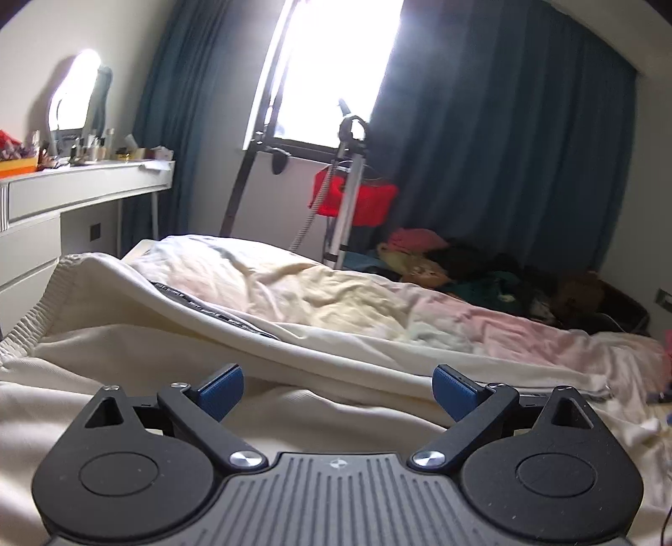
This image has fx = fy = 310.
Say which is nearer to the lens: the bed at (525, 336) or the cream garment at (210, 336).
The cream garment.
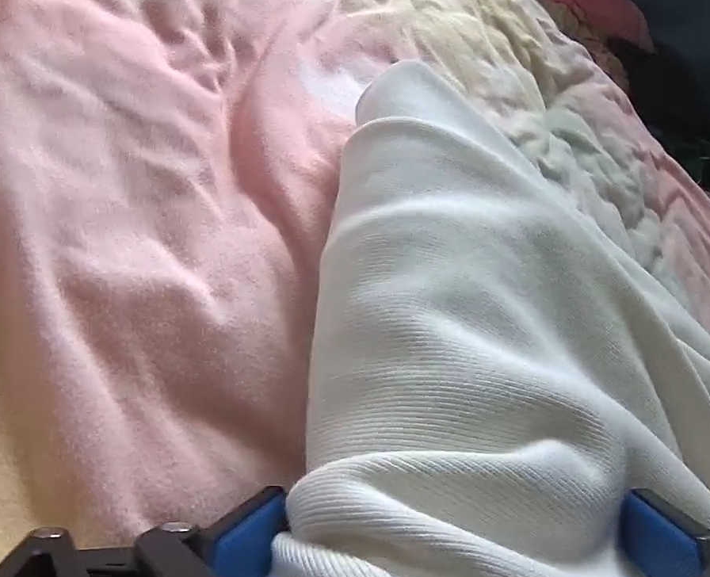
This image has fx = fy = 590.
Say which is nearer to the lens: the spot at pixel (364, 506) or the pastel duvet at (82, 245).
The spot at pixel (364, 506).
